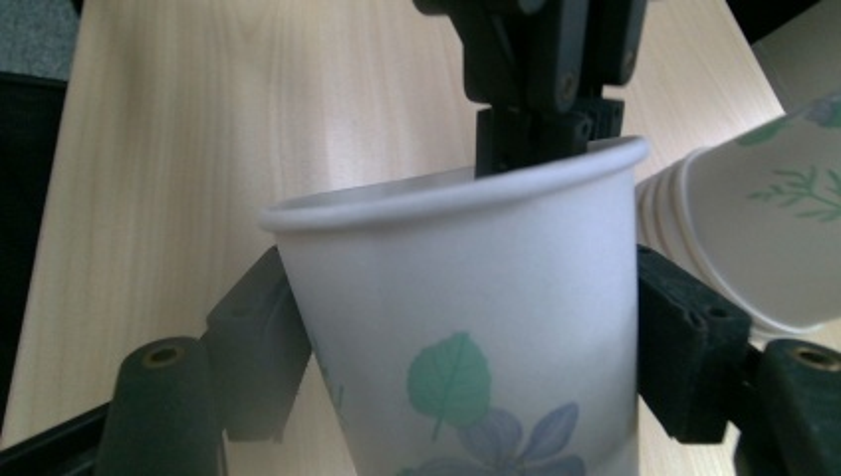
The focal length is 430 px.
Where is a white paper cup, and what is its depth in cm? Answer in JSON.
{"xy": [463, 278], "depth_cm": 5.7}
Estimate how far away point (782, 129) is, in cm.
12.6
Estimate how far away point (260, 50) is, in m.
0.225
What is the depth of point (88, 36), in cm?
19.3
